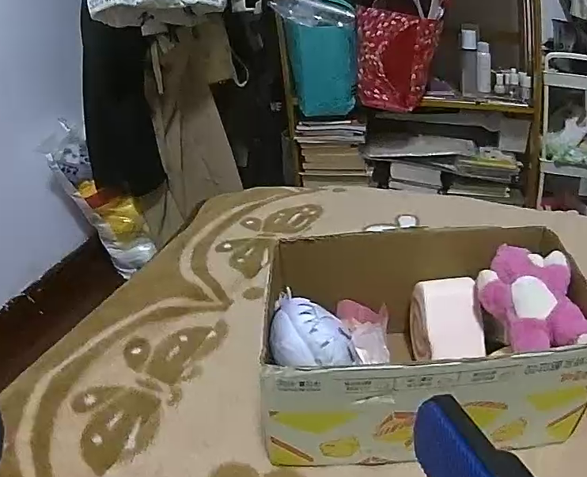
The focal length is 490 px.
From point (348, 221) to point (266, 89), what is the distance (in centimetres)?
83.0

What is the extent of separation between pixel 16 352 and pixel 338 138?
1.06m

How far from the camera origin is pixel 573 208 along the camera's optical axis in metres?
1.28

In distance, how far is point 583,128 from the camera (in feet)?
3.70

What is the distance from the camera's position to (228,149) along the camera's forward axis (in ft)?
4.28

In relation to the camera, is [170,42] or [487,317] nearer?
[487,317]

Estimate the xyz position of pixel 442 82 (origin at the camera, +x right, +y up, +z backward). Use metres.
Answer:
(0.430, 0.433, -1.284)

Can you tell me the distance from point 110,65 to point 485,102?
953 mm

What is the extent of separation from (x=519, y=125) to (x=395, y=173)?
38.4 cm

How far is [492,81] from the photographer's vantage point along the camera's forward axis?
1.23 m

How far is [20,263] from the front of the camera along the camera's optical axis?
1186 millimetres

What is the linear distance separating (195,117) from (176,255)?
709mm

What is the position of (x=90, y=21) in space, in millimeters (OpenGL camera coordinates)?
(-489, 556, -1068)

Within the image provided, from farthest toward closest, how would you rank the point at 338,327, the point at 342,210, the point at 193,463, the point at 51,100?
1. the point at 51,100
2. the point at 342,210
3. the point at 193,463
4. the point at 338,327

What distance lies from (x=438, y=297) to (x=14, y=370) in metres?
1.20

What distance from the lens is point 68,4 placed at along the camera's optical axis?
47.43 inches

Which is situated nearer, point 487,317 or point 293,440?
point 293,440

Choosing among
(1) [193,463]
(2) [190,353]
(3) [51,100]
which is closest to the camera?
(1) [193,463]

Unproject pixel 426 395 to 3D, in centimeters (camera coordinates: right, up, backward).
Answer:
(8.5, -9.6, -28.6)

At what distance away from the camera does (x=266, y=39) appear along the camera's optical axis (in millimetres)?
1350

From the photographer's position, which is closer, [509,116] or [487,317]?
[487,317]

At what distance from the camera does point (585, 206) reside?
129.5 cm

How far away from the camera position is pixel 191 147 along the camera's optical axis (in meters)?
1.29
